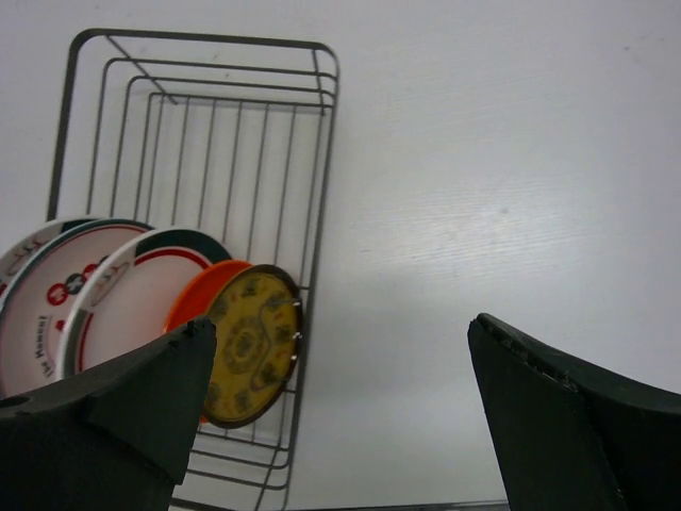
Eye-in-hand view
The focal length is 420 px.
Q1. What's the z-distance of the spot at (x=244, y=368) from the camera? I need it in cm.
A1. About 39.3 centimetres from the camera.

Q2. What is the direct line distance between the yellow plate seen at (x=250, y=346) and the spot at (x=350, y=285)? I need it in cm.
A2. It's about 12.2 centimetres.

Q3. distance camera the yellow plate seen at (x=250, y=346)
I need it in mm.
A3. Roughly 397 millimetres.

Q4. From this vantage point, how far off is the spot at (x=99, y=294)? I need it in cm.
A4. Roughly 30.3 centimetres.

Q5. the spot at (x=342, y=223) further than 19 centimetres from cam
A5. yes

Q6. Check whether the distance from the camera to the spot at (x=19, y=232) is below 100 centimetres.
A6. yes

